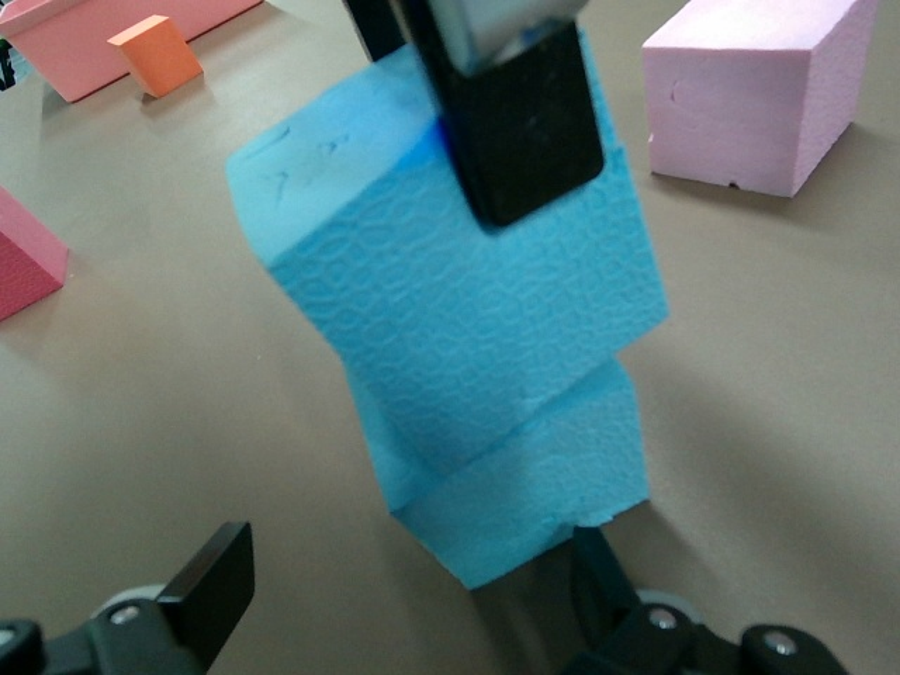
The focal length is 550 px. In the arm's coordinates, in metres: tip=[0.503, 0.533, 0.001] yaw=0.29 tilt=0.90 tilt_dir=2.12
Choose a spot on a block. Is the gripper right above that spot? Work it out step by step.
Block: pixel (751, 83)
Spot straight below the gripper: (430, 551)
Error right in the image ≈ 0.143 m
Error up in the image ≈ 0.138 m
Image right, in the arm's axes = (cos(yaw), sin(yaw)) = (cos(0.29), sin(0.29)) = (0.958, 0.286)
Image up, in the arm's axes = (-sin(yaw), cos(yaw)) = (-0.286, 0.958)
Move = error right × image right + error up × image up = 0.143 × (0.958, 0.286) + 0.138 × (-0.286, 0.958) = (0.098, 0.173) m
Goal = tip + move = (0.503, 0.533) + (0.098, 0.173) = (0.601, 0.706) m
Length of the move = √(0.098² + 0.173²) = 0.199 m
Lined up (within 0.02 m)? 0.199 ≥ 0.02, so no
